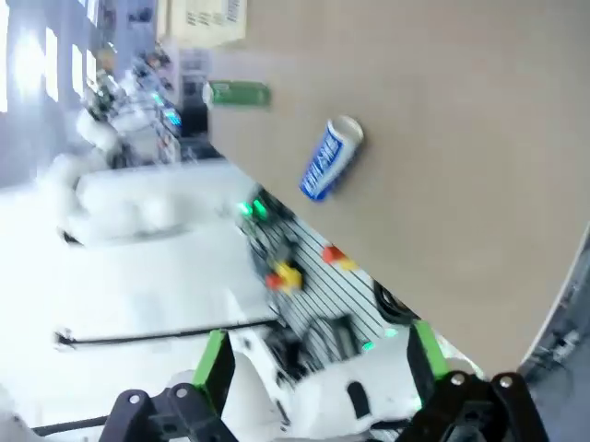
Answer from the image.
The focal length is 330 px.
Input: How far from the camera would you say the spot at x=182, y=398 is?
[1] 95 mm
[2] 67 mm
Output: 1
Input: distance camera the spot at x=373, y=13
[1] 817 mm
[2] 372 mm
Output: 2
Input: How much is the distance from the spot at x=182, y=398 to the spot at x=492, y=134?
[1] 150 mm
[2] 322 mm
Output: 2
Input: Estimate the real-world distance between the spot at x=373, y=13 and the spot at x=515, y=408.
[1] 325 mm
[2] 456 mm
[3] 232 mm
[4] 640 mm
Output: 2
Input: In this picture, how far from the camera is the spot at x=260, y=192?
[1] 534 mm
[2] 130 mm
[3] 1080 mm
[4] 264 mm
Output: 3
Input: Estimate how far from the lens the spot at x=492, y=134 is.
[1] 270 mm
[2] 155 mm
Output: 1
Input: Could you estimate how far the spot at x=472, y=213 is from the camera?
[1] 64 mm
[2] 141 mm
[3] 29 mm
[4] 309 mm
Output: 4
